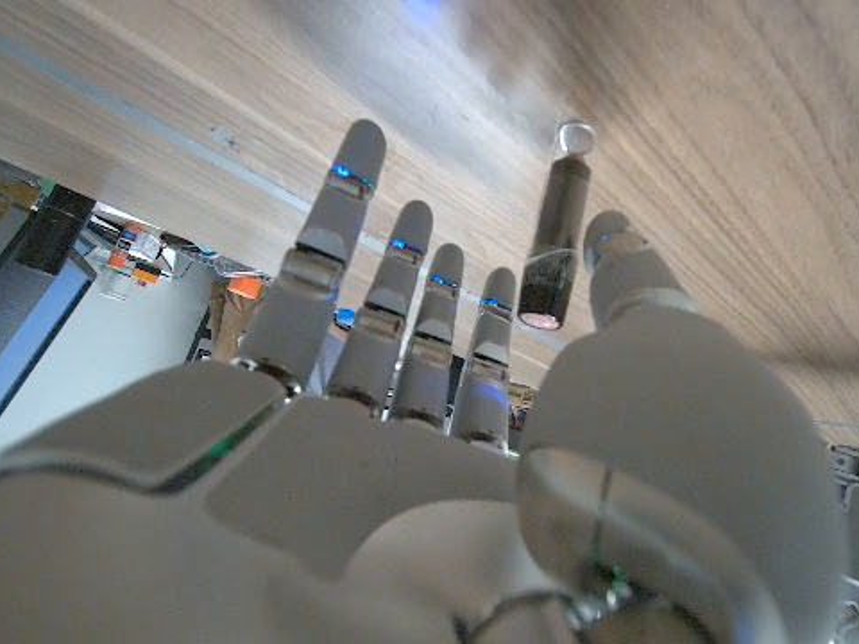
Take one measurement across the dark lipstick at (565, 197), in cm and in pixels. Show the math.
Actual span ≈ 8.0 cm
Edge pixels: (537, 328), (582, 124)
Apparent span = √((582 − 537)² + (328 − 124)²) = 209 px
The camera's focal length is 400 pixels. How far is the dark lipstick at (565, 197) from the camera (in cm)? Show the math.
Distance from the camera = focal length × actual span / apparent span = 400 × 8.0 / 209 = 15.3 cm
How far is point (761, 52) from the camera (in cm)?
11.6
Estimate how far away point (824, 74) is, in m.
0.117
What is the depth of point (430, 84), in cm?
15.9
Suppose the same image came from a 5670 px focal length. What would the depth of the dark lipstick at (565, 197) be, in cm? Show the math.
Distance from the camera = focal length × actual span / apparent span = 5670 × 8.0 / 209 = 217.0 cm
